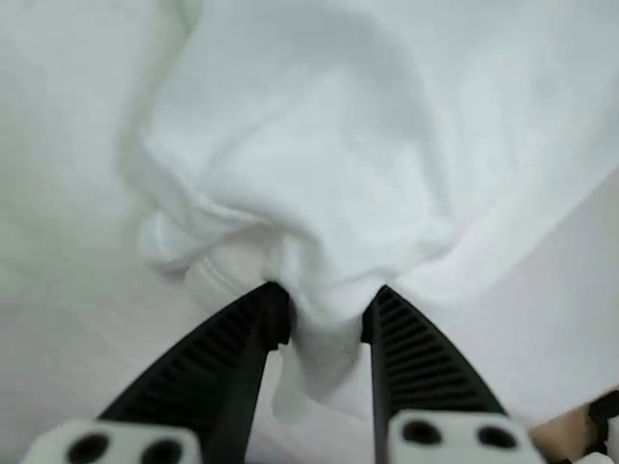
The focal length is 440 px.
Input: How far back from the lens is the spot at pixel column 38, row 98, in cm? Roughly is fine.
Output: 15 centimetres
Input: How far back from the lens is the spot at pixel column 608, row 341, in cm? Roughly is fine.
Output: 18 centimetres
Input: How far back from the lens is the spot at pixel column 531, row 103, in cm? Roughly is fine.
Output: 15 centimetres
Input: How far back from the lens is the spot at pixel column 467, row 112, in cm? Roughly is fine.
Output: 14 centimetres
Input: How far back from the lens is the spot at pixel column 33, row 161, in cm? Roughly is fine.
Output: 16 centimetres
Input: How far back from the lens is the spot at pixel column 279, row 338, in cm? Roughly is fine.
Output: 14 centimetres
